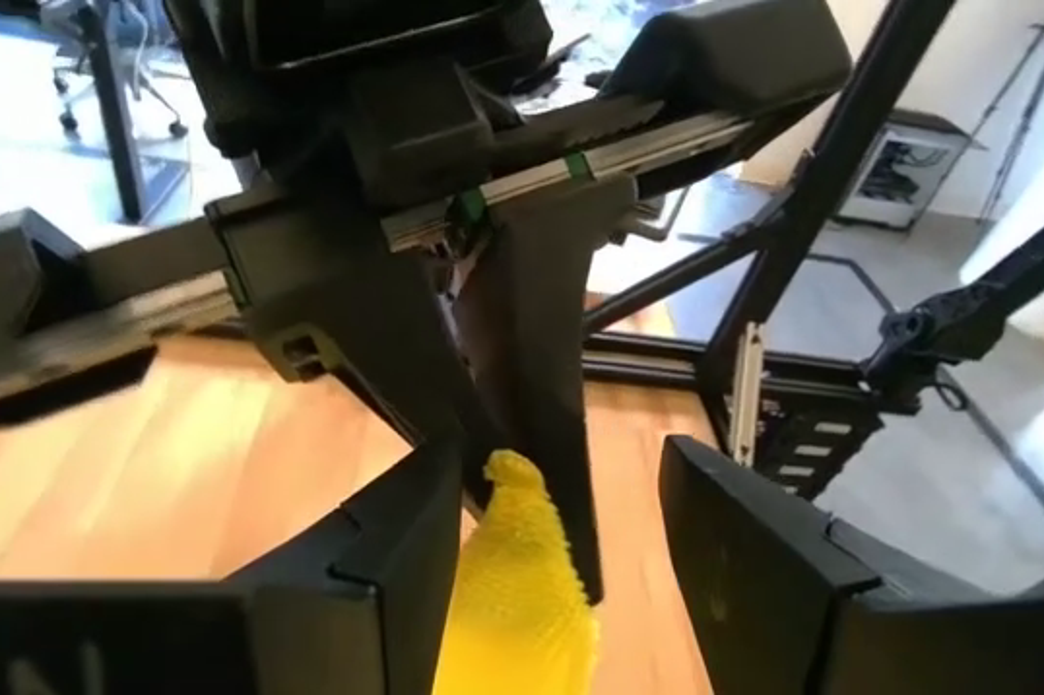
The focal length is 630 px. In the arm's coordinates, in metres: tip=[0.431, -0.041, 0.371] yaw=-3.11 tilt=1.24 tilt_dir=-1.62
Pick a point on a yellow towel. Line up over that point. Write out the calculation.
Yellow towel: pixel (521, 622)
Where the gripper would land: (561, 486)
Gap right in the picture ≈ -0.005 m
Gap up in the picture ≈ -0.018 m
Picture right, in the arm's axes = (cos(yaw), sin(yaw)) = (cos(-3.11), sin(-3.11)) = (-1.000, -0.032)
Picture up, in the arm's axes = (-sin(yaw), cos(yaw)) = (0.032, -1.000)
Move = gap right × picture right + gap up × picture up = -0.005 × (-1.000, -0.032) + (-0.018) × (0.032, -1.000) = (0.004, 0.018) m
Goal = tip + move = (0.431, -0.041) + (0.004, 0.018) = (0.435, -0.023) m
Length of the move = √(0.004² + 0.018²) = 0.018 m
Lined up before moving (within 0.02 m)? 0.018 < 0.02, so yes
